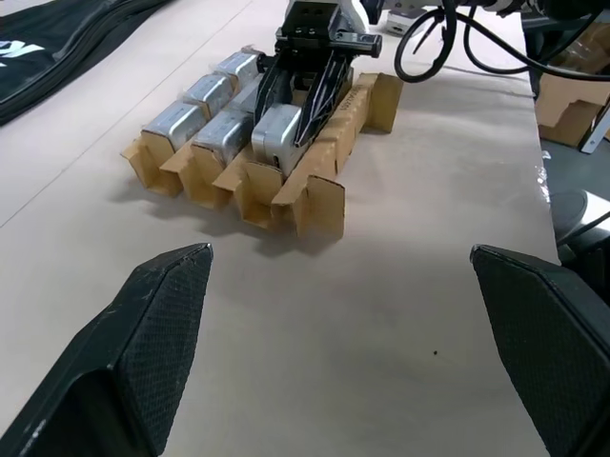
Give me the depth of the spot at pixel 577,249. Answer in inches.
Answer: 14.7 inches
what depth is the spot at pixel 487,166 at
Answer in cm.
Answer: 29.5 centimeters
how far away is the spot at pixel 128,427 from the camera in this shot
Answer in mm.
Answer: 61 millimeters
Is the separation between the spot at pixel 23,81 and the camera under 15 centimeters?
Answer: no
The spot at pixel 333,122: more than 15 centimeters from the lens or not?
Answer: yes
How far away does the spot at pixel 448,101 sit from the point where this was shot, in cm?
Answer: 35.9 centimeters
